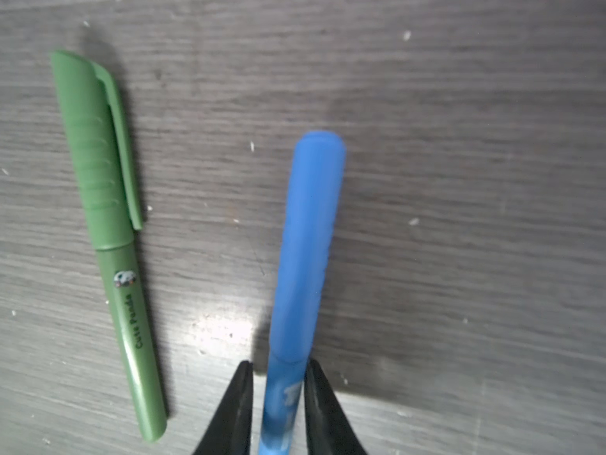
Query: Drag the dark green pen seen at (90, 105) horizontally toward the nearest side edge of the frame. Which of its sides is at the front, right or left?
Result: left
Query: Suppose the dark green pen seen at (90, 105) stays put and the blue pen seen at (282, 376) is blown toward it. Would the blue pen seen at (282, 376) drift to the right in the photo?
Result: no
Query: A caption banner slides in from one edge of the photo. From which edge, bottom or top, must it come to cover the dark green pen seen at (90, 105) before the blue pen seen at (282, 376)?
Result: top
